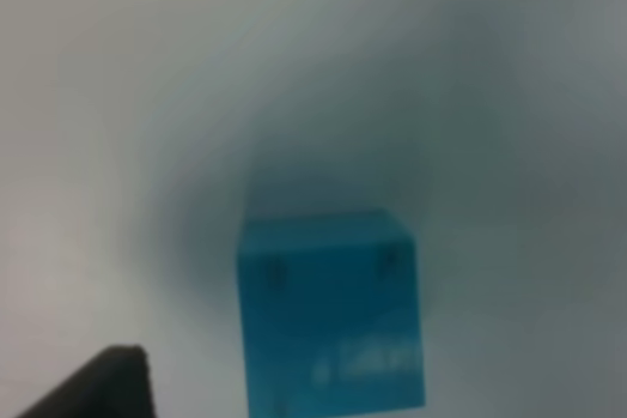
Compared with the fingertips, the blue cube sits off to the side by 1.0 centimetres to the left.
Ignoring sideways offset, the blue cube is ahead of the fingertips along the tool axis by 3.9 centimetres.
